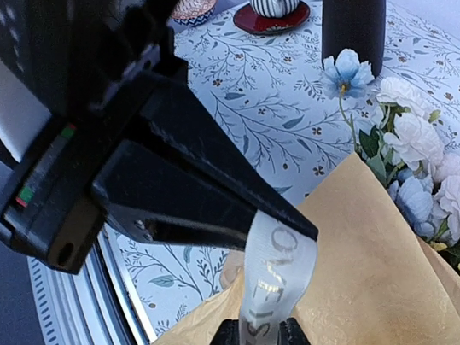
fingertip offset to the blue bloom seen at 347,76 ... 0.107 meters to the right, 0.064 meters up, 0.267 meters forward
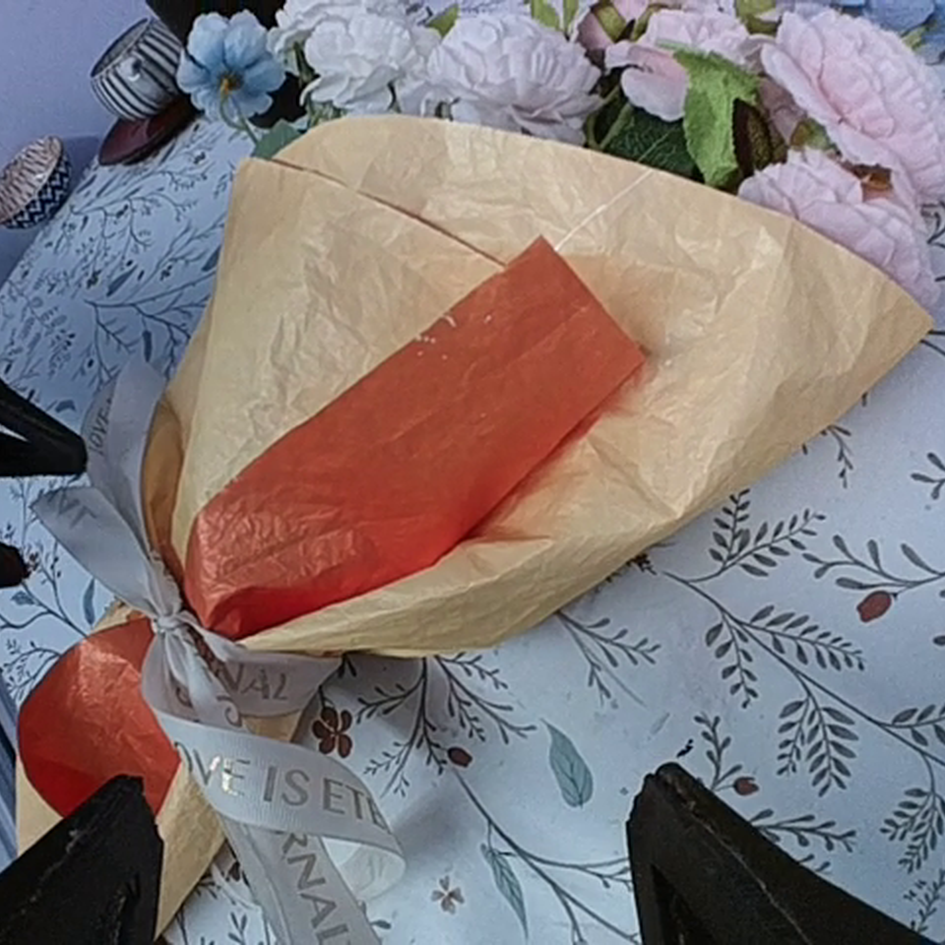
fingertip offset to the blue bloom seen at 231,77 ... 0.085 meters to the left, 0.146 meters up, 0.322 meters forward
